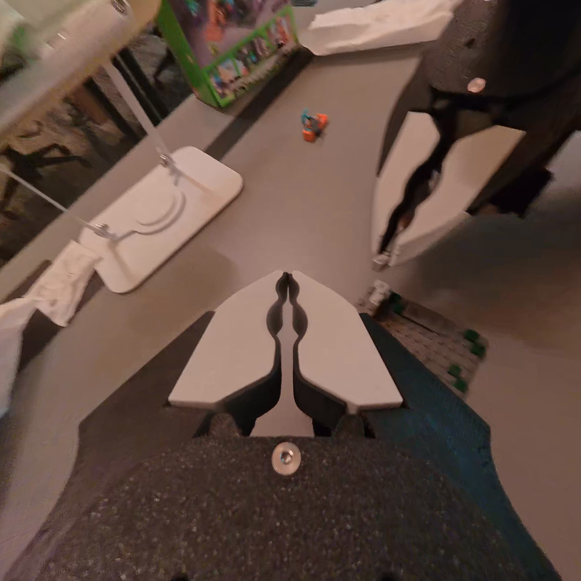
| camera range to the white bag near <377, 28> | 14.2in |
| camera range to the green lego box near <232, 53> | 15.1in |
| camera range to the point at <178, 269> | 12.0in |
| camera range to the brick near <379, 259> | 7.2in |
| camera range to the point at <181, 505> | 1.7in |
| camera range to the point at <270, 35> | 15.8in |
